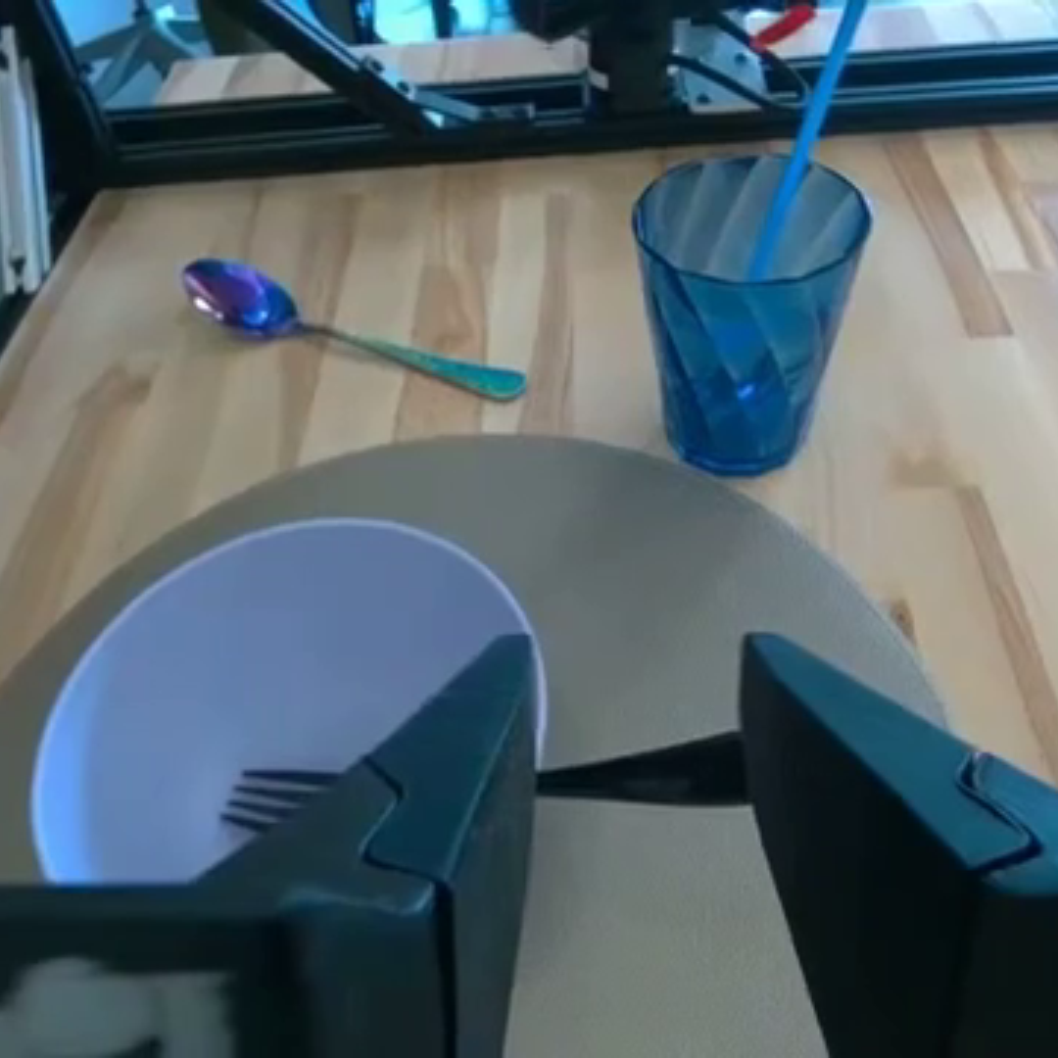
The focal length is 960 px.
(1) Measured side to side, is the cup at pixel x=745, y=327 larger than 16 centimeters?
Solution: No.
(2) How far is the utensil at pixel x=636, y=783 from me, looking through this camera? (in centimeters) Tell me briefly.
Solution: Along the camera's viewing axis, the utensil at pixel x=636, y=783 is 23.0 centimeters out.
(3) From the image, estimate how long the cup at pixel x=745, y=327 really is. (in centimeters) Tell me briefly.
Solution: A ruler laid along the cup at pixel x=745, y=327 would read about 12.8 centimeters.
